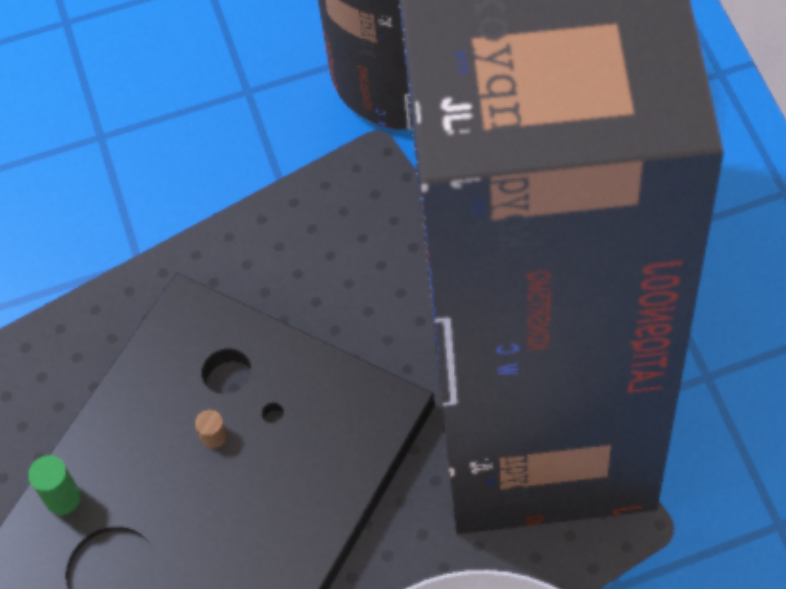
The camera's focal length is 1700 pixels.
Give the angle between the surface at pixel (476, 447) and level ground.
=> 90°
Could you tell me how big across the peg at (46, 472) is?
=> 1.2 cm
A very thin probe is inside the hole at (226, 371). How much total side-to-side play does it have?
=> 1.8 cm
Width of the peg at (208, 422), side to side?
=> 0.9 cm
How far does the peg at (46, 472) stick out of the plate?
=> 2.2 cm
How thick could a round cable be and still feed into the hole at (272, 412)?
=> 0.8 cm
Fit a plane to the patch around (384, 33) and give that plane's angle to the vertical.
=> 0°
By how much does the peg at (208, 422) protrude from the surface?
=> 1.1 cm
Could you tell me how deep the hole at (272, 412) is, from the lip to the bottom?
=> 0.7 cm
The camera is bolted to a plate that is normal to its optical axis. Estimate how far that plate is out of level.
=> 28°
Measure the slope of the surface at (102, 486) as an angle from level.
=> 0°
